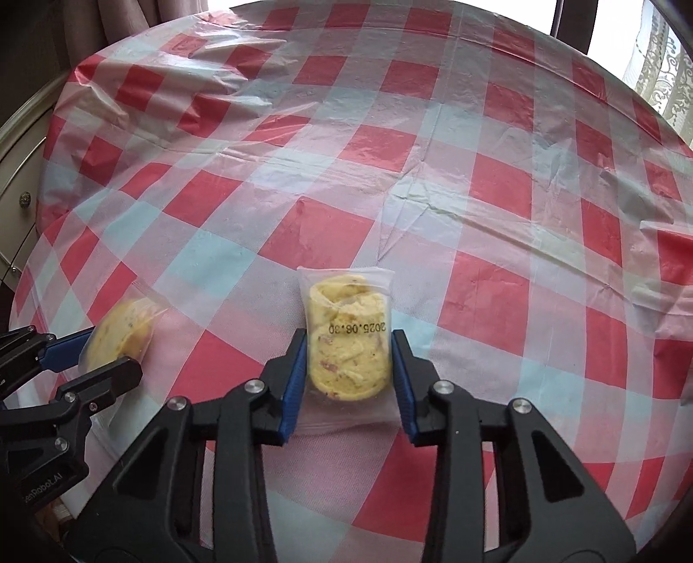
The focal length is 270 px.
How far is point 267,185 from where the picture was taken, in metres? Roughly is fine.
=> About 0.19 metres from the camera.
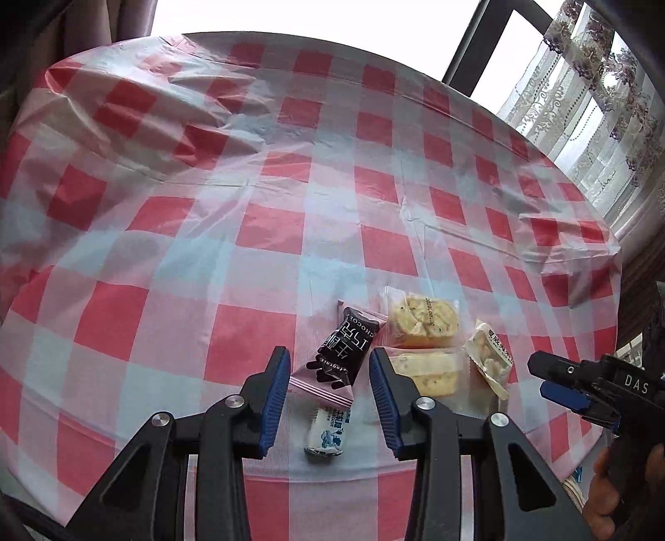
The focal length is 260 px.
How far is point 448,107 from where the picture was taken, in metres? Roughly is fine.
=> About 0.34 metres from the camera.
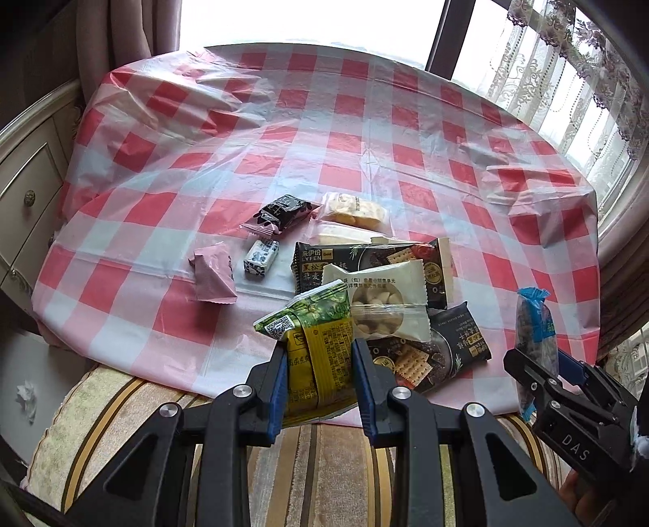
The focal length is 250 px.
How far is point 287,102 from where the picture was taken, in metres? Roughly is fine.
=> About 0.39 metres from the camera.
